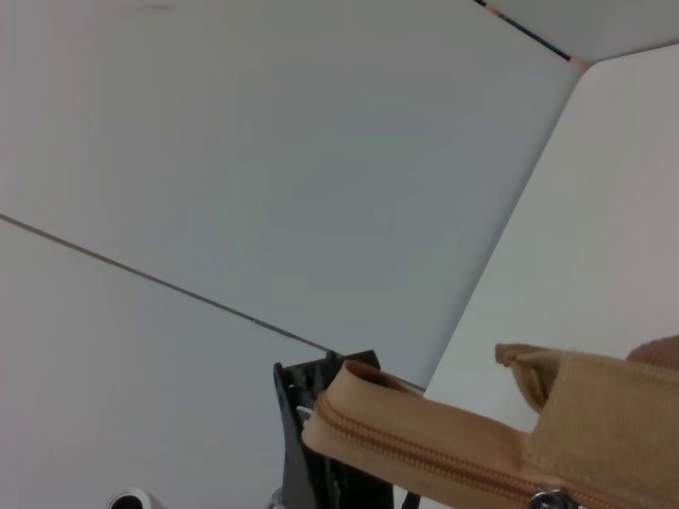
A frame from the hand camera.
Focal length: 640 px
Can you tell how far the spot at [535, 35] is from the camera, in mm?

689 millimetres

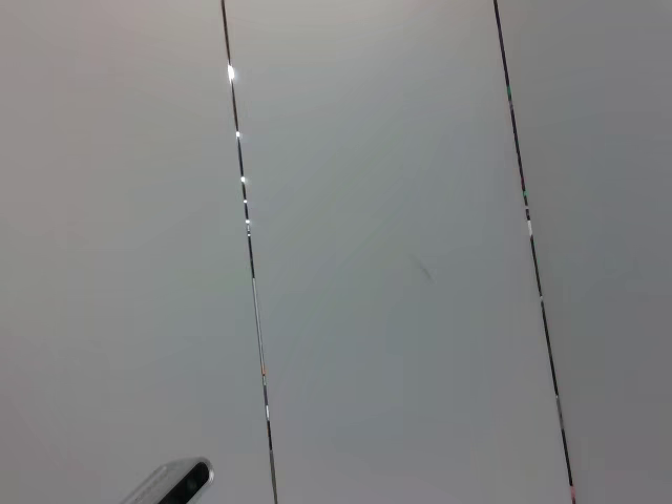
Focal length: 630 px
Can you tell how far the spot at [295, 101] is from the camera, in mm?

890 millimetres

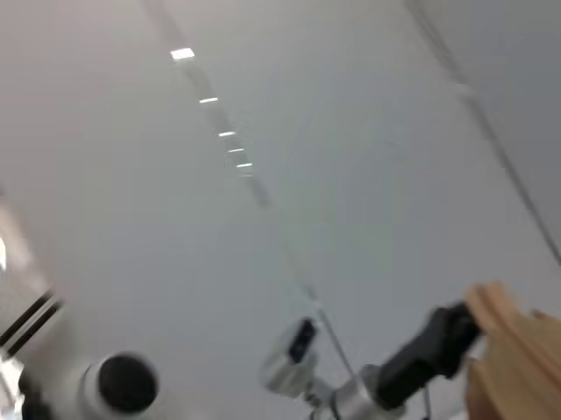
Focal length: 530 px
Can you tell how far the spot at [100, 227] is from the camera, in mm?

870 millimetres

